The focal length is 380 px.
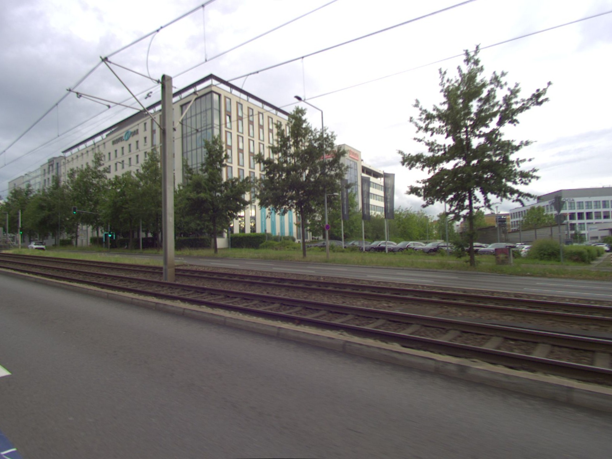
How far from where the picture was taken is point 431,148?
24006 mm

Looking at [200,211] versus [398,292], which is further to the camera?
[200,211]

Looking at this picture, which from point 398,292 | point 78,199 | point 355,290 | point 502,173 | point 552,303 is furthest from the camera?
point 78,199

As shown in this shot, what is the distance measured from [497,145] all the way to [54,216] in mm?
77521

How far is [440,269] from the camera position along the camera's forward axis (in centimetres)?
2212

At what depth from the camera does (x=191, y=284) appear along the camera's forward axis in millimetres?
12672

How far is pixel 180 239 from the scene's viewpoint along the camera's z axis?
169 feet

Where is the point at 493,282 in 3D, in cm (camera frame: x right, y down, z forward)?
(724, 201, 1533)

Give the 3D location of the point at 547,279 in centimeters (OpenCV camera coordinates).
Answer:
(1081, 218, 1792)

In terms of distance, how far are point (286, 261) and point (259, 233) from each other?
117 ft

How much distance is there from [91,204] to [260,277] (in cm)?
6301

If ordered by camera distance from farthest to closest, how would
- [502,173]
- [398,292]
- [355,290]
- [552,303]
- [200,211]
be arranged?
[200,211] → [502,173] → [355,290] → [398,292] → [552,303]

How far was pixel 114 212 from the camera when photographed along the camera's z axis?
47893 mm

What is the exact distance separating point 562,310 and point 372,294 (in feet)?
14.4

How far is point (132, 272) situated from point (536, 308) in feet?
50.3

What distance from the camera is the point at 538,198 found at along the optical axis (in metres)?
22.0

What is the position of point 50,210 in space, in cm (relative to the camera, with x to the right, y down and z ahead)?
(-5018, -360, 7175)

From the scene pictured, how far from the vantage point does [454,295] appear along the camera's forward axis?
9928 millimetres

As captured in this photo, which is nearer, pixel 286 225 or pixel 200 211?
pixel 200 211

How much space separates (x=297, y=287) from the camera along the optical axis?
11.1 metres

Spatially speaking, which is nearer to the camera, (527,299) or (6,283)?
(527,299)

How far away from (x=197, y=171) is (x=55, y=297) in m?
30.3

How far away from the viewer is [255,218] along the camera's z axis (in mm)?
64297
